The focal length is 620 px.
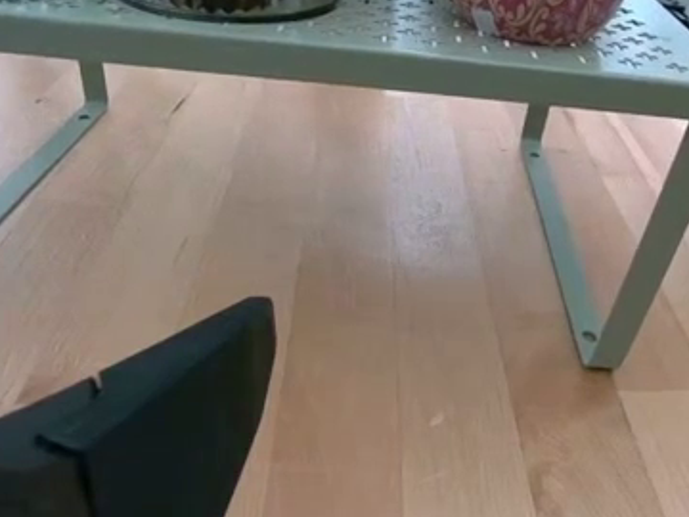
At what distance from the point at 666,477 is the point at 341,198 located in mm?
219

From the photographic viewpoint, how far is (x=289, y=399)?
249 millimetres

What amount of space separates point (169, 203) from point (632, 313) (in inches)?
9.52

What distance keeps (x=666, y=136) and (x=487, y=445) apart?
1.086ft

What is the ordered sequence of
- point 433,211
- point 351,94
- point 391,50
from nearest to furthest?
point 391,50
point 433,211
point 351,94

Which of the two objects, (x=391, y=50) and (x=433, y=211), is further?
(x=433, y=211)

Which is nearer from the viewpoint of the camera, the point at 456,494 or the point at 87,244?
the point at 456,494

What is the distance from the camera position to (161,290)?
11.62 inches

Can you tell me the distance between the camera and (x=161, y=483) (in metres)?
0.078

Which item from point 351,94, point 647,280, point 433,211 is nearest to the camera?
point 647,280

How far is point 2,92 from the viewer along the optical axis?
439 millimetres

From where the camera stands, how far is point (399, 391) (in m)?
0.252

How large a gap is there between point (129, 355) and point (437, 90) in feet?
0.538

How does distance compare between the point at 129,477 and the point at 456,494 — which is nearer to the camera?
the point at 129,477

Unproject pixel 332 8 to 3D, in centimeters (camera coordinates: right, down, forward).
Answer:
(-0.4, -8.4, 20.8)

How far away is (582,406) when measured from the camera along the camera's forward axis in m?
0.246

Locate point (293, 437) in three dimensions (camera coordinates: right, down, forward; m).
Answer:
(-0.017, 0.065, 0.236)

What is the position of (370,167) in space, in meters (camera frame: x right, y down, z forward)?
(0.017, -0.057, 0.388)

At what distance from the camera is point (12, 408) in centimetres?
24.5

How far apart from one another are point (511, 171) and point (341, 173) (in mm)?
110

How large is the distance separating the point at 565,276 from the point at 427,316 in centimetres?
7.9

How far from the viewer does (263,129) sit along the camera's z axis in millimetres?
419

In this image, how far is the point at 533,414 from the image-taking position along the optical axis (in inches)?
9.57
